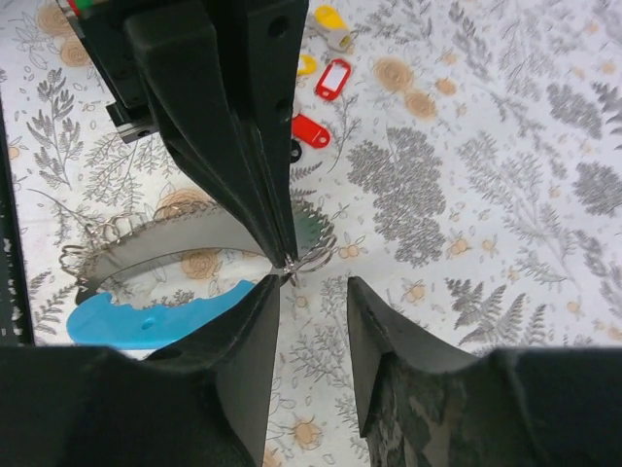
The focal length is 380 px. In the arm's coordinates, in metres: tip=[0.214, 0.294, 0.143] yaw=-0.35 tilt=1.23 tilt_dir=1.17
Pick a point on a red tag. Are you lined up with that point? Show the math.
Red tag: at (337, 72)
Where the gripper would land if lowered straight down: (286, 327)
Offset right in the image ~ 0.041 m
Offset up in the image ~ 0.232 m
Image right, in the arm's axes = (cos(yaw), sin(yaw)) = (cos(-0.35), sin(-0.35)) = (0.939, -0.343)
Image up, in the arm's axes = (-sin(yaw), cos(yaw)) = (0.343, 0.939)
Move = offset right * image right + offset up * image up = 0.041 * (0.939, -0.343) + 0.232 * (0.343, 0.939) = (0.118, 0.204) m
New position = tip + move = (0.214, 0.294) + (0.118, 0.204) = (0.332, 0.498) m
Distance to move = sqrt(0.118**2 + 0.204**2) = 0.236 m
Lined up (within 0.02 m)? 0.236 >= 0.02, so no
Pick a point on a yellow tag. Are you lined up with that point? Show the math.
Yellow tag: at (327, 15)
Where the gripper would land if lowered straight down: (286, 327)
Offset right in the image ~ 0.031 m
Offset up in the image ~ 0.303 m
Image right, in the arm's axes = (cos(yaw), sin(yaw)) = (cos(-0.35), sin(-0.35)) = (0.939, -0.343)
Image up, in the arm's axes = (-sin(yaw), cos(yaw)) = (0.343, 0.939)
Move = offset right * image right + offset up * image up = 0.031 * (0.939, -0.343) + 0.303 * (0.343, 0.939) = (0.133, 0.274) m
New position = tip + move = (0.214, 0.294) + (0.133, 0.274) = (0.347, 0.568) m
Distance to move = sqrt(0.133**2 + 0.274**2) = 0.305 m
Lined up (within 0.02 m)? 0.305 >= 0.02, so no
